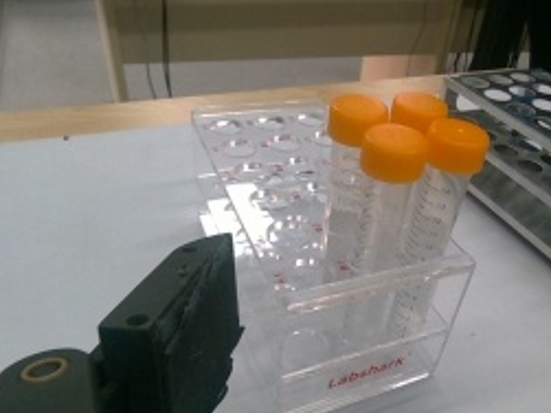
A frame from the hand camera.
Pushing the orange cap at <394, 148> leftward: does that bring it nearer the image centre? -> yes
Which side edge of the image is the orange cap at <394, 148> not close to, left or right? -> left
